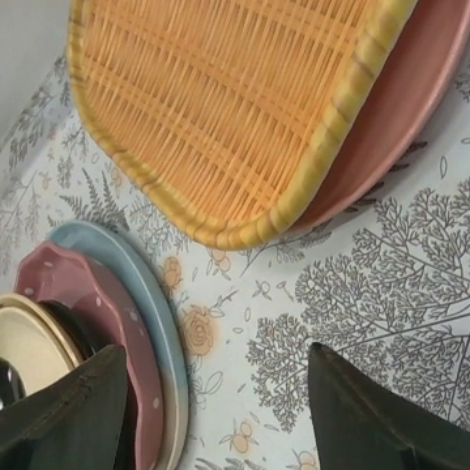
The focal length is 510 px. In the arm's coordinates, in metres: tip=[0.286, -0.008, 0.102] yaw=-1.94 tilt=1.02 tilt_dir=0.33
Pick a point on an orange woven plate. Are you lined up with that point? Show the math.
Orange woven plate: pixel (222, 82)
Going straight down, the gripper lands at: (379, 312)
Gap right in the picture ≈ -0.072 m
Gap up in the picture ≈ 0.099 m
Picture right, in the arm's axes = (cos(yaw), sin(yaw)) = (cos(-1.94), sin(-1.94)) = (-0.361, -0.933)
Picture up, in the arm's axes = (-sin(yaw), cos(yaw)) = (0.933, -0.361)
Move = gap right × picture right + gap up × picture up = -0.072 × (-0.361, -0.933) + 0.099 × (0.933, -0.361) = (0.118, 0.031) m
Target = tip + move = (0.286, -0.008) + (0.118, 0.031) = (0.404, 0.023) m
Length of the move = √(0.118² + 0.031²) = 0.122 m
Lined up (within 0.02 m)? 0.122 ≥ 0.02, so no
